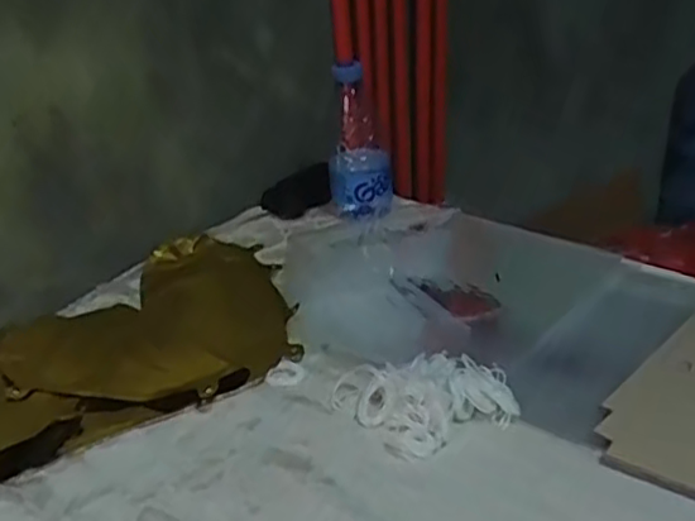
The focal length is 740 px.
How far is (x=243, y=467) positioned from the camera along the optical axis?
1.593 ft

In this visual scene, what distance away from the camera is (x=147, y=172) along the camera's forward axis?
0.724 metres

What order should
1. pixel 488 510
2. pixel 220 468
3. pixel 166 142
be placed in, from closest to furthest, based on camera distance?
pixel 488 510
pixel 220 468
pixel 166 142

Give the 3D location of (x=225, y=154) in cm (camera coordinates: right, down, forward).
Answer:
(-13.4, -11.6, 81.5)

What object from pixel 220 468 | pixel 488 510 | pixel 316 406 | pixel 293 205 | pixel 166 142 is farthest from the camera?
pixel 293 205

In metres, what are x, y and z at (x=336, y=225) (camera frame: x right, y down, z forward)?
(-0.011, -0.036, 0.765)

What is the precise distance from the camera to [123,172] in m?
0.703

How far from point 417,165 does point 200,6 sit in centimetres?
42.5

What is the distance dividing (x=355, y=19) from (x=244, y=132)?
7.92 inches

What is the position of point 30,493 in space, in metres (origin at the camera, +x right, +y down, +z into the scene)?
(-0.202, 0.149, 0.475)

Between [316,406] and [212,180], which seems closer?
[316,406]

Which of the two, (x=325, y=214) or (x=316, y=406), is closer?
(x=316, y=406)

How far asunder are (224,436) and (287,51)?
0.468 metres

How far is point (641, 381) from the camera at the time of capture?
0.503 m

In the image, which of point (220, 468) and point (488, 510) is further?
point (220, 468)

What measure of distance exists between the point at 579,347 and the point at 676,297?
0.100 meters

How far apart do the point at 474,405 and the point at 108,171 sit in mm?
406

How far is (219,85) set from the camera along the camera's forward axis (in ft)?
2.583

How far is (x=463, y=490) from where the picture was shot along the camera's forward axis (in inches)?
17.49

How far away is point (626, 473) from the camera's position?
0.436 metres

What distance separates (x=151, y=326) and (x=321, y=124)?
1.077ft

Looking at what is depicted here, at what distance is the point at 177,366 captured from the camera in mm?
572

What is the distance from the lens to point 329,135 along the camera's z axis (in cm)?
83.9
